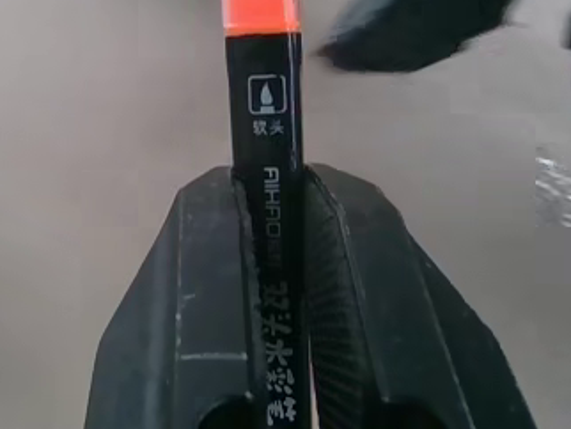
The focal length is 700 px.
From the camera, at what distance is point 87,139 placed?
22.4 cm

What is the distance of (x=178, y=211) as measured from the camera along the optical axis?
0.082 meters

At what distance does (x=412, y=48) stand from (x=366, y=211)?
11.5 centimetres

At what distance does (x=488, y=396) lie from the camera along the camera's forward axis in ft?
0.211

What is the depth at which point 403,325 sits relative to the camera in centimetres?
6.7

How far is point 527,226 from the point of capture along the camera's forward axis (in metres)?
0.311

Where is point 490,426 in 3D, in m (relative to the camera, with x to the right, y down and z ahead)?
(0.016, 0.017, 0.062)

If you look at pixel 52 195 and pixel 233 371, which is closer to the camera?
pixel 233 371

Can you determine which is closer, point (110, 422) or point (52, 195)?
point (110, 422)

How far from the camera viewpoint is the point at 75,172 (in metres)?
0.215

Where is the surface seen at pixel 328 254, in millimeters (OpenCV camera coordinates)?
(5, 4, 79)

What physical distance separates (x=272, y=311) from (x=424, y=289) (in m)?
0.027

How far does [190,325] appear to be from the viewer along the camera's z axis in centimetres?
6.4

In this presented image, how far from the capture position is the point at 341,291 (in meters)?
0.071

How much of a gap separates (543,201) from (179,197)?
10.60 inches

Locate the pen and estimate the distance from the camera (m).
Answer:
(263,70), 0.091 m
